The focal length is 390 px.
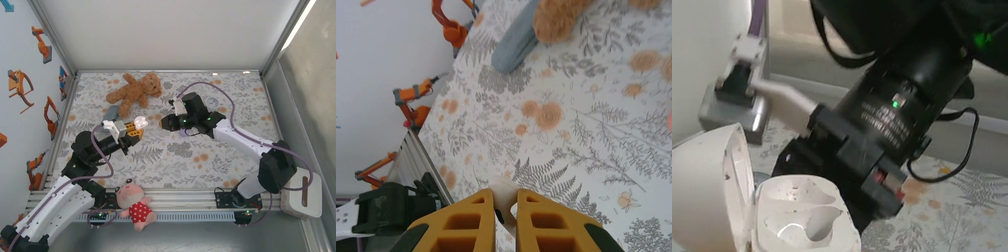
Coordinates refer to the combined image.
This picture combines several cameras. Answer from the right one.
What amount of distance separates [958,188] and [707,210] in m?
0.679

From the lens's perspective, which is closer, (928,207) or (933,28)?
(933,28)

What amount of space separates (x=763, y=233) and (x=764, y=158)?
702mm

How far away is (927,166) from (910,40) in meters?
0.537

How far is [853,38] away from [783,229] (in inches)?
7.34

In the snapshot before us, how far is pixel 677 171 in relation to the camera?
6.8 cm

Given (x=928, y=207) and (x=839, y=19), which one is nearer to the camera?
(x=839, y=19)

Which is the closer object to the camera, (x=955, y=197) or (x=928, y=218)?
(x=928, y=218)

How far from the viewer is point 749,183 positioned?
83 millimetres

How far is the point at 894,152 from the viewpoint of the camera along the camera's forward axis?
0.762 ft

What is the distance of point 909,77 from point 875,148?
0.062 metres

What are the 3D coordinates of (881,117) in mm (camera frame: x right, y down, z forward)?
(24, -5, 234)

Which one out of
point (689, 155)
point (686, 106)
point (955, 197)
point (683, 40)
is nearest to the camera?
point (689, 155)

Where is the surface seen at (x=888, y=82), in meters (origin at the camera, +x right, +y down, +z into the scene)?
(0.029, -0.027, 0.245)

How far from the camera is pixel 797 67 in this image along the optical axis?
1.017 m

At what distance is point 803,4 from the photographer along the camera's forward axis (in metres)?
0.946

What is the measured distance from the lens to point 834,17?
236mm

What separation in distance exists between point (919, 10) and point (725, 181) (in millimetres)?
199

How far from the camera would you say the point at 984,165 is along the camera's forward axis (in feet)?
2.861

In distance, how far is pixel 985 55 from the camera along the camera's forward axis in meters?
0.242

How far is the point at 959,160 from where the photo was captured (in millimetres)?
891

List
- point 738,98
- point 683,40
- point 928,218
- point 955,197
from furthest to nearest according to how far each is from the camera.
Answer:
point 683,40 → point 955,197 → point 928,218 → point 738,98

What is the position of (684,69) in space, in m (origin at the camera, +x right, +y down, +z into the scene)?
(-0.338, -0.123, 0.822)
